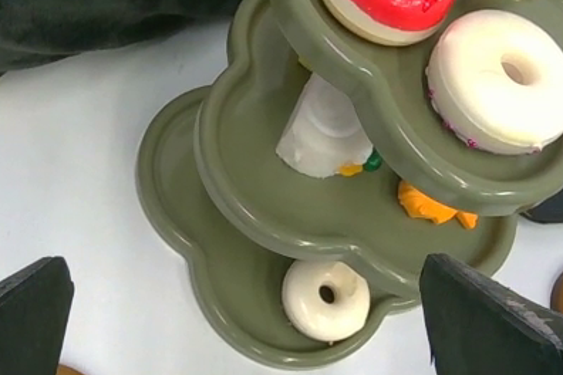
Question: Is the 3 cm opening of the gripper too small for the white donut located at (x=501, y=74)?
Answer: Yes.

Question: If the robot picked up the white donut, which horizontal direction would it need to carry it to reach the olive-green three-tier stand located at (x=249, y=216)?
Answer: Left.

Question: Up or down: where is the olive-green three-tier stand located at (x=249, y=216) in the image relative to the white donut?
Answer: Down.

